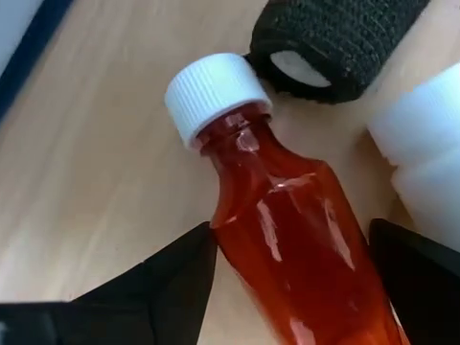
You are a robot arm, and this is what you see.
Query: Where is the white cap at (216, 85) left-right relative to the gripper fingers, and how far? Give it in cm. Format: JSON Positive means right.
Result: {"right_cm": -2.2}
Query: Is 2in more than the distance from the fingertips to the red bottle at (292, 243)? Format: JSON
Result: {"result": true}
